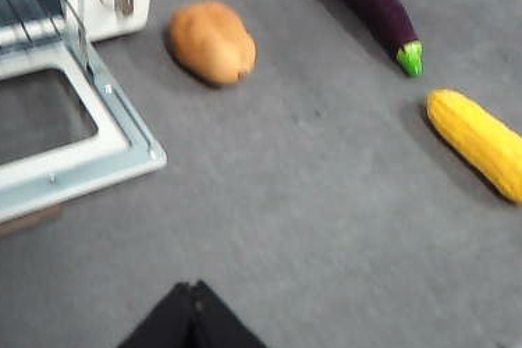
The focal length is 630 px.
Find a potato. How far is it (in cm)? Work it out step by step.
Position in the image: (212, 42)
Edge pixels: (189, 6), (235, 82)
Apparent size = sqrt((235 - 189)^2 + (82 - 6)^2) = 89 px
Real size ≈ 8.1 cm
Depth = focal length * real size / apparent size = 630 * 8.1 / 89 = 57.3 cm
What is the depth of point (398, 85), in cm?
62.7
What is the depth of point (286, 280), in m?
0.480
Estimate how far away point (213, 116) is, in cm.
56.5
